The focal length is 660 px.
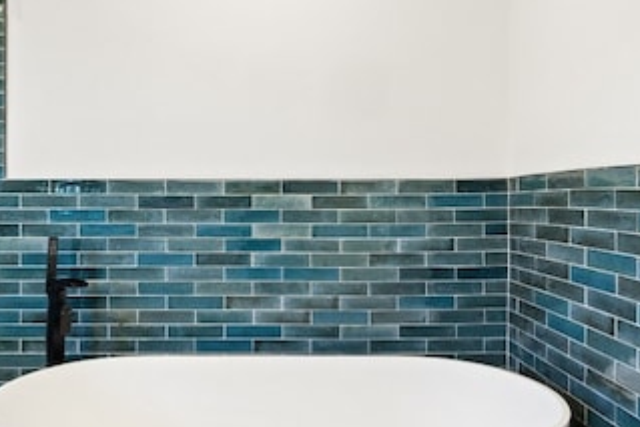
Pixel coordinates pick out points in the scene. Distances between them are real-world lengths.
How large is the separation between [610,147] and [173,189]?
1626 millimetres

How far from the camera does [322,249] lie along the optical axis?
2.74 m

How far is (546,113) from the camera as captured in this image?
2409 mm

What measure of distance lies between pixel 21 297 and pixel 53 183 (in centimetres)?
50

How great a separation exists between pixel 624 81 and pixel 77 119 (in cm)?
202

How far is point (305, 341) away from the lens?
2.76 metres

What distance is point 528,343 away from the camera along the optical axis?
8.53 ft

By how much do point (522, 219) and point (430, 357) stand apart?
654 mm

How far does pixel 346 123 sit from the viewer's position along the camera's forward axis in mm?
2756

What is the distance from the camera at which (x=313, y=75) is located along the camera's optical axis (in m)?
2.74

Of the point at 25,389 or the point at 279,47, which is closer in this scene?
the point at 25,389

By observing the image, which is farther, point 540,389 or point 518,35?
point 518,35

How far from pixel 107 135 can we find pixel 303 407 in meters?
1.36

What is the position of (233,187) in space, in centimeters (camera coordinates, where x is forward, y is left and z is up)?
(271, 36, 11)

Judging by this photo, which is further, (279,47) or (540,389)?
(279,47)

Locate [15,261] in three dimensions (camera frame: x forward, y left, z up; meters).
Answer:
(2.68, 1.27, -0.20)

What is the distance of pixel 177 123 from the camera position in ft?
8.87

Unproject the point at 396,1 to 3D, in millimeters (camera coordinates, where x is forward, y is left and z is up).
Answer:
(2760, -311, 883)

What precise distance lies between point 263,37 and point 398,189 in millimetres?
843

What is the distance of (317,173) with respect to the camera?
2748mm

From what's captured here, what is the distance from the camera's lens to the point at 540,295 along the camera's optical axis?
2472mm
